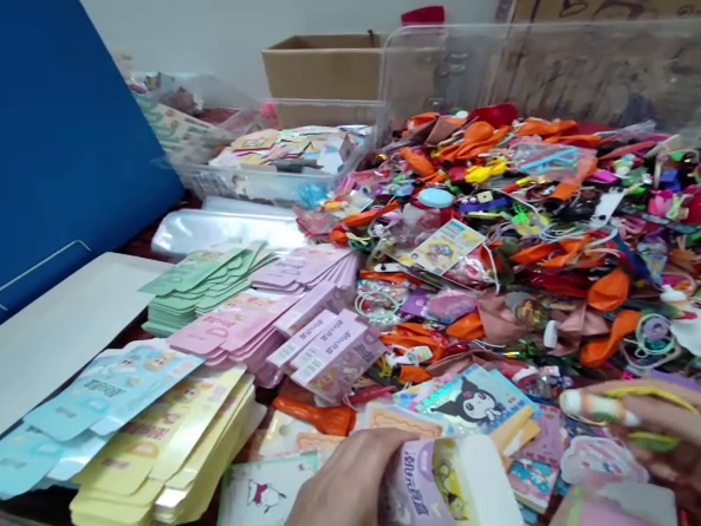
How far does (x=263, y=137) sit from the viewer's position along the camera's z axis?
0.78 metres

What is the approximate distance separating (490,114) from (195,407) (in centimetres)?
63.4

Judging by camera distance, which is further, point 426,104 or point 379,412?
point 426,104

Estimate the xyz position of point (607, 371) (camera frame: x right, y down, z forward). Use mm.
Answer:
(285, 160, 428)

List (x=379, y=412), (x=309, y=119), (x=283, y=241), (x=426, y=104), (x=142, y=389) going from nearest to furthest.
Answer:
1. (x=142, y=389)
2. (x=379, y=412)
3. (x=283, y=241)
4. (x=426, y=104)
5. (x=309, y=119)

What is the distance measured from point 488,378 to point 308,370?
18.3 centimetres

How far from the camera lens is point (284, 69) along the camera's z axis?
82.8 cm

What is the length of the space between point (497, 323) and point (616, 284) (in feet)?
0.43

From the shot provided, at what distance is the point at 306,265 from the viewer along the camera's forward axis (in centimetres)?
49.0

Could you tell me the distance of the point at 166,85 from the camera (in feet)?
3.34

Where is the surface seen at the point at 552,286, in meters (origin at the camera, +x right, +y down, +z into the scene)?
(0.239, 0.037, 0.454)

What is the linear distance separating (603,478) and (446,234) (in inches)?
13.45

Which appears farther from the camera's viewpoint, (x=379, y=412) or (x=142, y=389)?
(x=379, y=412)

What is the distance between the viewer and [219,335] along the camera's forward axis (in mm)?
379

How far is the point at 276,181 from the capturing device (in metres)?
0.62

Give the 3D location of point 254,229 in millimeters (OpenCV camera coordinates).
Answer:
(-156, -73, 591)

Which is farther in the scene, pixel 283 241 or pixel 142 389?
pixel 283 241

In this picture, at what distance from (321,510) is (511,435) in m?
0.20

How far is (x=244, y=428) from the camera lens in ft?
1.19

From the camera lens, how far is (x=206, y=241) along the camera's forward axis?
23.24 inches

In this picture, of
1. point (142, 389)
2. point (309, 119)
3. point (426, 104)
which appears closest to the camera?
point (142, 389)

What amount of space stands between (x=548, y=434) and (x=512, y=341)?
0.12m

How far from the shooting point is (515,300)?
437 mm
